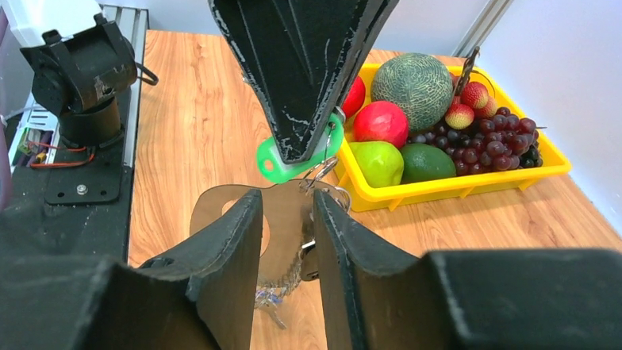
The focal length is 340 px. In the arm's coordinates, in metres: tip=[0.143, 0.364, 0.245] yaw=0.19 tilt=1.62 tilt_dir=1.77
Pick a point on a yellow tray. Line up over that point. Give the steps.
Yellow tray: at (370, 198)
Spot straight below the gripper: (227, 338)
Error right in the picture ≈ 0.138 m
Error up in the picture ≈ 0.139 m
Picture right, in the arm's axes = (cos(yaw), sin(yaw)) = (cos(0.19), sin(0.19)) = (0.982, 0.189)
Picture up, in the arm's axes = (-sin(yaw), cos(yaw)) = (-0.189, 0.982)
Move = error right × picture right + error up × picture up = 0.138 × (0.982, 0.189) + 0.139 × (-0.189, 0.982) = (0.109, 0.163) m
Goal = tip + move = (0.143, 0.364) + (0.109, 0.163) = (0.252, 0.527) m
Distance to move = √(0.109² + 0.163²) = 0.196 m
Already lined up (within 0.02 m)? 0.196 ≥ 0.02, so no
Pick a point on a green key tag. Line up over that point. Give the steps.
Green key tag: at (279, 173)
Spot straight below the gripper: (227, 338)
Error right in the picture ≈ -0.001 m
Error up in the picture ≈ 0.012 m
Picture right, in the arm's axes = (cos(yaw), sin(yaw)) = (cos(0.19), sin(0.19)) = (0.982, 0.189)
Picture up, in the arm's axes = (-sin(yaw), cos(yaw)) = (-0.189, 0.982)
Move = error right × picture right + error up × picture up = -0.001 × (0.982, 0.189) + 0.012 × (-0.189, 0.982) = (-0.003, 0.012) m
Goal = tip + move = (0.143, 0.364) + (-0.003, 0.012) = (0.140, 0.376) m
Distance to move = √((-0.003)² + 0.012²) = 0.012 m
Already lined up (within 0.02 m)? 0.012 < 0.02, so yes
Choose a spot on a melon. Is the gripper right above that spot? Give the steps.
Melon: at (412, 78)
Spot straight below the gripper: (227, 338)
Error right in the picture ≈ 0.204 m
Error up in the picture ≈ 0.316 m
Picture right, in the arm's axes = (cos(yaw), sin(yaw)) = (cos(0.19), sin(0.19)) = (0.982, 0.189)
Picture up, in the arm's axes = (-sin(yaw), cos(yaw)) = (-0.189, 0.982)
Move = error right × picture right + error up × picture up = 0.204 × (0.982, 0.189) + 0.316 × (-0.189, 0.982) = (0.141, 0.349) m
Goal = tip + move = (0.143, 0.364) + (0.141, 0.349) = (0.284, 0.713) m
Distance to move = √(0.141² + 0.349²) = 0.376 m
Lined up (within 0.02 m)? 0.376 ≥ 0.02, so no
